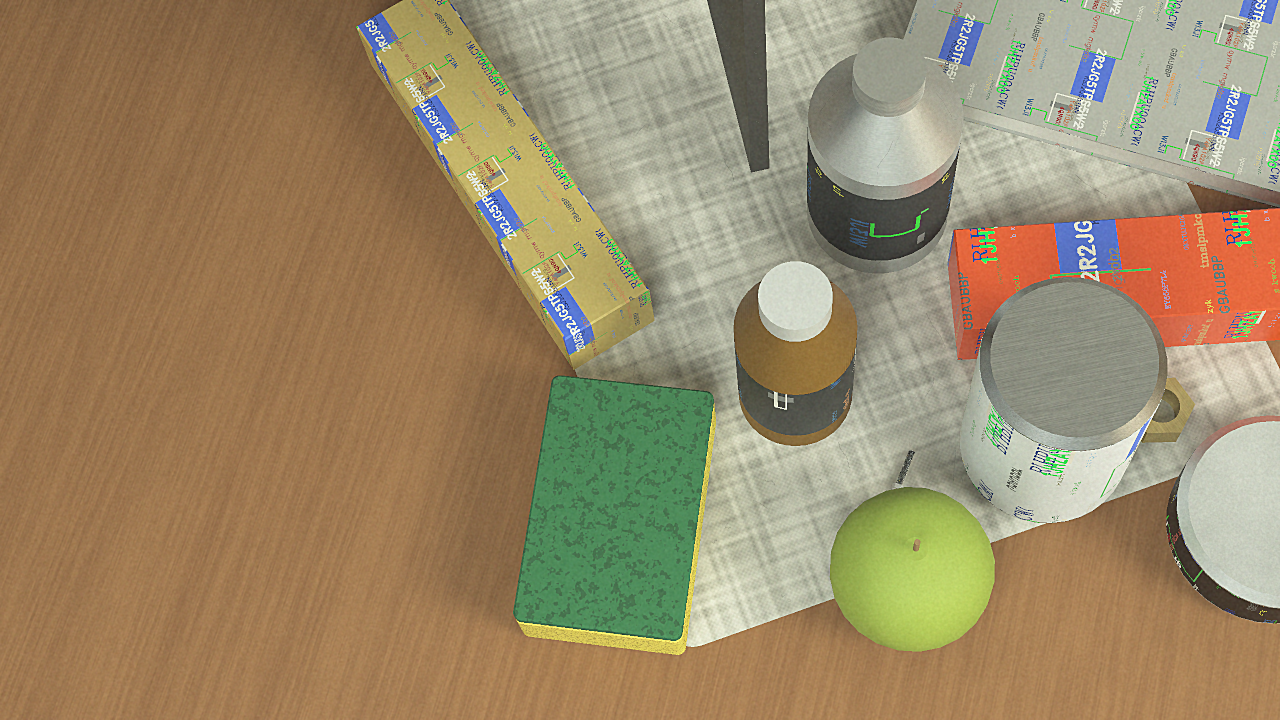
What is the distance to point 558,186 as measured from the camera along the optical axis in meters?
0.908

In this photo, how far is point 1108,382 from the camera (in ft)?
2.558

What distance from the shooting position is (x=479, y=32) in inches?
38.76

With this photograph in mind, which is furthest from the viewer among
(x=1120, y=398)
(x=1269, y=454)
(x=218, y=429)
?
(x=218, y=429)

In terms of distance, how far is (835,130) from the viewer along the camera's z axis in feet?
2.740

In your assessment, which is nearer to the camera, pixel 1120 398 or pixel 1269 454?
pixel 1120 398

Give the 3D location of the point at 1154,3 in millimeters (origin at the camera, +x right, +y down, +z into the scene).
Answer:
(246, -170, 945)

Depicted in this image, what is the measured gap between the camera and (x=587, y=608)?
841 millimetres

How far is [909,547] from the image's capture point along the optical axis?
809 millimetres

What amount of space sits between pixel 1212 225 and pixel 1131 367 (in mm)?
129

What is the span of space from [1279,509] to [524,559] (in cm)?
32.0

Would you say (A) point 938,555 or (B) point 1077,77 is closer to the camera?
(A) point 938,555

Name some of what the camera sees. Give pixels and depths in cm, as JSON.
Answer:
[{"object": "sponge", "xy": [616, 515], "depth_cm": 85.5}]

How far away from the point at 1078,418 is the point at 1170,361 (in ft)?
0.463

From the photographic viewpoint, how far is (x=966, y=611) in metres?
0.814

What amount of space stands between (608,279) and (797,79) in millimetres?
154

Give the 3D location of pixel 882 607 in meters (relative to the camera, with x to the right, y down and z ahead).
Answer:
(0.099, 0.101, 0.811)

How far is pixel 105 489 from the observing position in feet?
2.995
